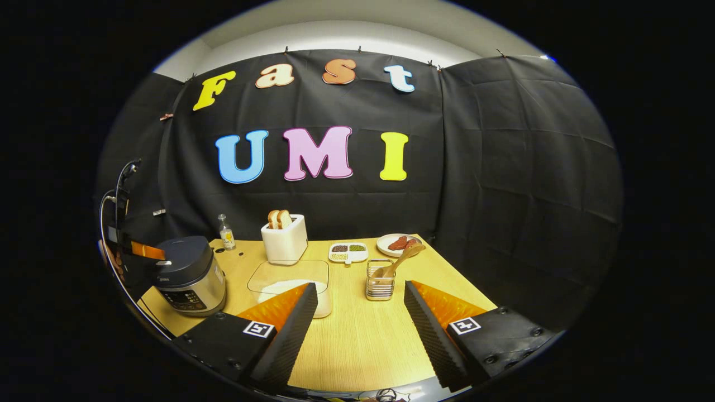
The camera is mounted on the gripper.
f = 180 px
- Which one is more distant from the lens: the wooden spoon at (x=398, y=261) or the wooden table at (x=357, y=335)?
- the wooden spoon
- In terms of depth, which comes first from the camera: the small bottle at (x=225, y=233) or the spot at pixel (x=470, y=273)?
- the small bottle at (x=225, y=233)
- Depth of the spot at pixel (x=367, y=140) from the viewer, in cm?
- ~90.2 cm
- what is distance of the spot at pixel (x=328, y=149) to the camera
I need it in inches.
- ~33.8 in
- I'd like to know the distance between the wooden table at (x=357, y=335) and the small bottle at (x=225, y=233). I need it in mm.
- ~720 mm
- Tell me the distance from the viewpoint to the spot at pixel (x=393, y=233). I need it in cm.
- ~104.7 cm
